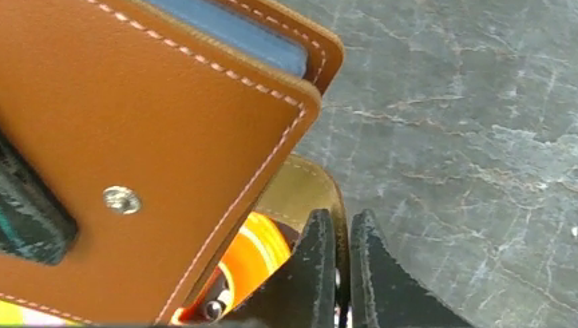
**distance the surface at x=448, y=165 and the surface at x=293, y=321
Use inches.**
approximately 8.3 in

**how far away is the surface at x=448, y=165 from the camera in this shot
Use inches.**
approximately 10.8 in

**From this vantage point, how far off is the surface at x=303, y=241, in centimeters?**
approximately 12.1 cm

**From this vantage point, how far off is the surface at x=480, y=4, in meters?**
approximately 0.277 m

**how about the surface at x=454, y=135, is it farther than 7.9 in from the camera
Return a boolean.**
true

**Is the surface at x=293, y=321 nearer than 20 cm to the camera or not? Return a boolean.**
true

